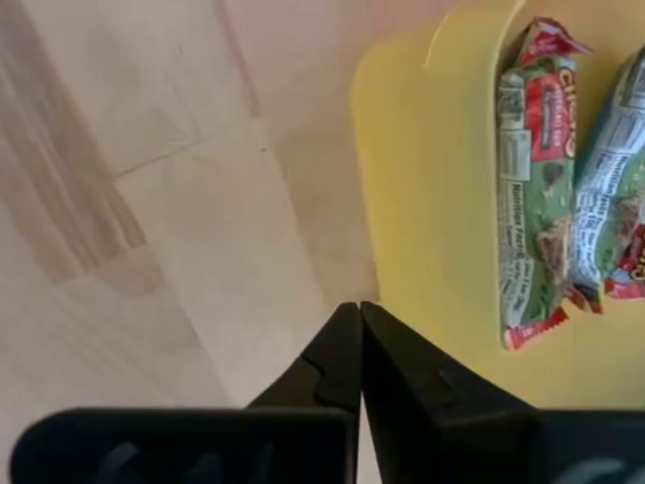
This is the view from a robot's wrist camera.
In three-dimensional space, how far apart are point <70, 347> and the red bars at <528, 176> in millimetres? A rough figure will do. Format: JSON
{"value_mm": 169}
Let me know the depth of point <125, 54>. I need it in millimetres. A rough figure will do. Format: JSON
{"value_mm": 117}
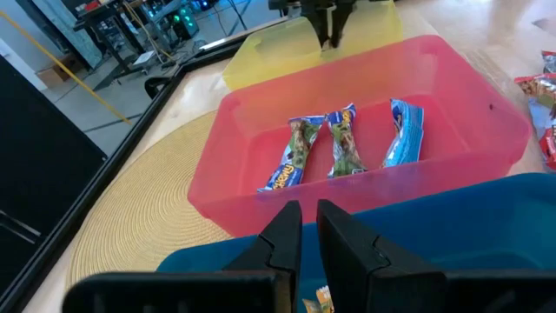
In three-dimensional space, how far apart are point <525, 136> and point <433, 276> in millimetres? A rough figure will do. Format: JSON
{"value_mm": 191}
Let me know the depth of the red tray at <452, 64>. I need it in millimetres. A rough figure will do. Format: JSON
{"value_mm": 264}
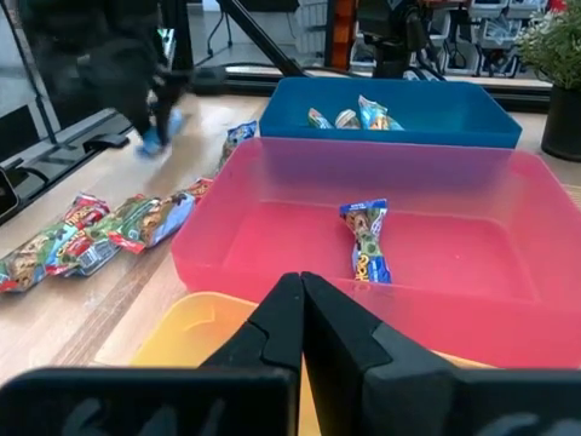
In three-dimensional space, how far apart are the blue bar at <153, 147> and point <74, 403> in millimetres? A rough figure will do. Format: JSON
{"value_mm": 470}
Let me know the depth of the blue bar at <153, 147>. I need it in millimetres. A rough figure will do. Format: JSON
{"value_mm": 470}
